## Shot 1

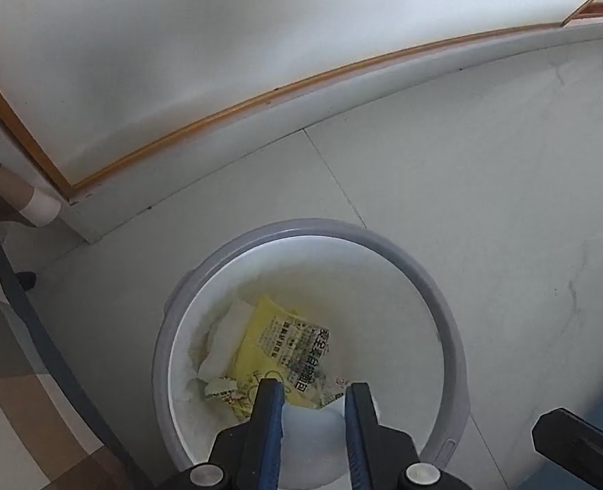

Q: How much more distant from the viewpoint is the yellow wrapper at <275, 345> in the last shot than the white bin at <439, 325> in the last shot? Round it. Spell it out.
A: fifteen centimetres
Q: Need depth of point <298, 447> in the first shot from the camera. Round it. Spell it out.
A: eleven centimetres
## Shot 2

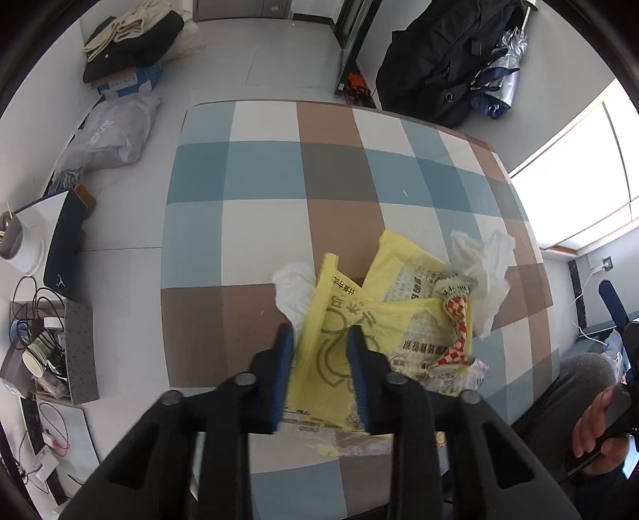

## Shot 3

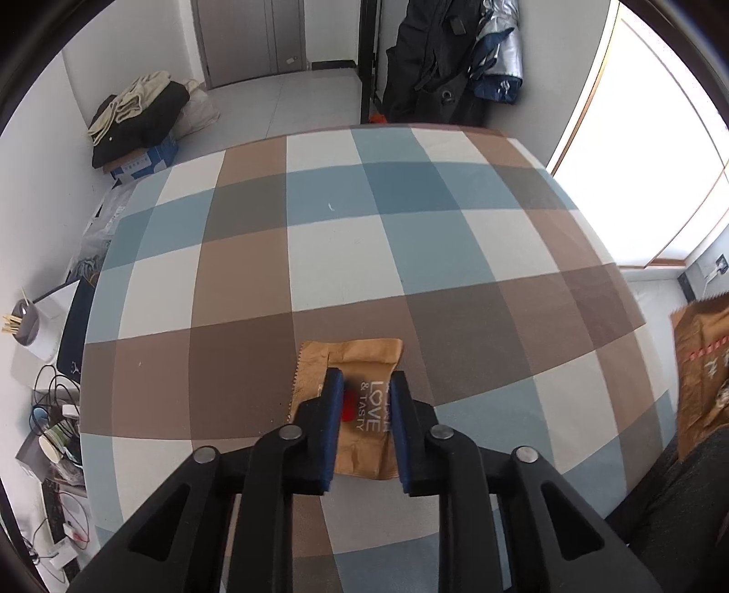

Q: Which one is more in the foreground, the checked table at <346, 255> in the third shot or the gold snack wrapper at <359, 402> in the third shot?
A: the gold snack wrapper
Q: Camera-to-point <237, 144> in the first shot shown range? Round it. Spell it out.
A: forty-six centimetres
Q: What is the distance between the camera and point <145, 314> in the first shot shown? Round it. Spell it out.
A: forty-six centimetres
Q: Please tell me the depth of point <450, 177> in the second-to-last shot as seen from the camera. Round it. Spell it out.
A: twenty-three centimetres
